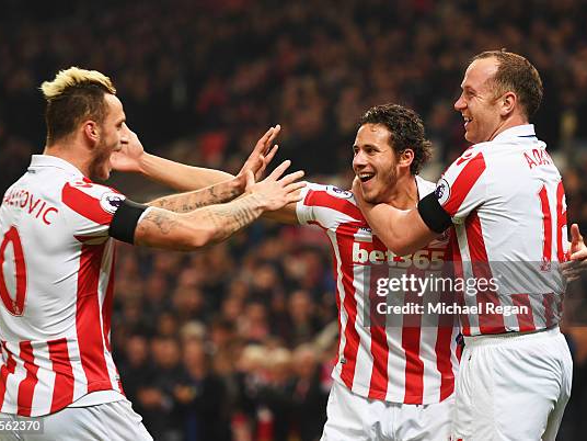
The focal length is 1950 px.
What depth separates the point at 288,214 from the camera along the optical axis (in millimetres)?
10383

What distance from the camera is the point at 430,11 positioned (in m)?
31.8

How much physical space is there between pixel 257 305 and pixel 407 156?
37.5ft

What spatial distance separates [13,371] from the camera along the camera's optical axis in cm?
858

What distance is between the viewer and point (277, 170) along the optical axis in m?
9.56

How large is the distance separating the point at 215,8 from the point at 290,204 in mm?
28904

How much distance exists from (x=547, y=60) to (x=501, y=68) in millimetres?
16344

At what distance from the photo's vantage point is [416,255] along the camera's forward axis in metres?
9.93

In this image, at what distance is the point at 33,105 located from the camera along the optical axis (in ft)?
111

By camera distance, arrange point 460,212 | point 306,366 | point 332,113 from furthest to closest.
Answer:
point 332,113 → point 306,366 → point 460,212

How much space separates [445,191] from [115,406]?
1.82m

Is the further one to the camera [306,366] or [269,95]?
[269,95]

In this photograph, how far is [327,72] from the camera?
100ft

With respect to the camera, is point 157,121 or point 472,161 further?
point 157,121

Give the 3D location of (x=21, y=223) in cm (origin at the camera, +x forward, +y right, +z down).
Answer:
(847, -118, 1)

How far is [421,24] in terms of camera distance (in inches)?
1203

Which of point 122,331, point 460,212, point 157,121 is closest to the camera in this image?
point 460,212

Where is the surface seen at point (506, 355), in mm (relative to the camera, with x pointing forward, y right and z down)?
(8839, 968, 615)

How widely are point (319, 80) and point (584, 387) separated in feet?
49.4

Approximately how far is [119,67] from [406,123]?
26.4 m

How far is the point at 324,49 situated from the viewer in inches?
1239

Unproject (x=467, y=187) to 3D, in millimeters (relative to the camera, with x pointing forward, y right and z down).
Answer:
(8910, 795, -153)

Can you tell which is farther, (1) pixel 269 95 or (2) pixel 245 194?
(1) pixel 269 95
